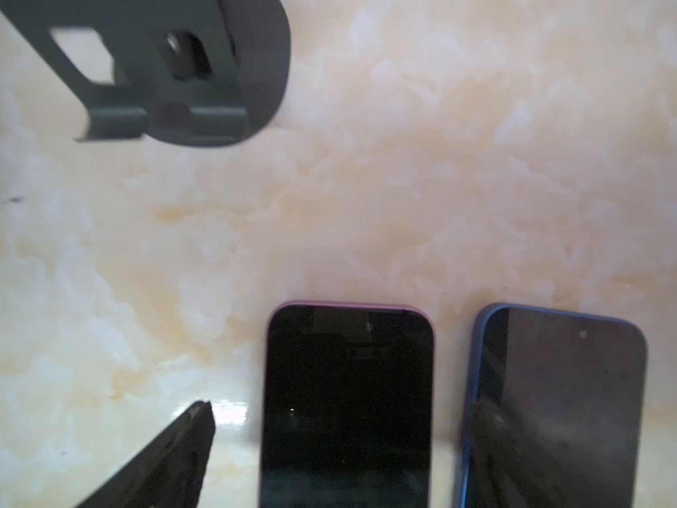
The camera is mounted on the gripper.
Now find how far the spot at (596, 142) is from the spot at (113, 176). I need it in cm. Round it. 23 centimeters
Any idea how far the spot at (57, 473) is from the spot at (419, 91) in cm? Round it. 23 centimeters
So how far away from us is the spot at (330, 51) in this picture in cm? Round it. 14 centimeters
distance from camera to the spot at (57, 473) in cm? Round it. 12 centimeters
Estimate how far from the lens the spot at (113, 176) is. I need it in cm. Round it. 13 centimeters
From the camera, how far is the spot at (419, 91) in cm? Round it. 13 centimeters
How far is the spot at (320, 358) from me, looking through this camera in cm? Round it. 12 centimeters
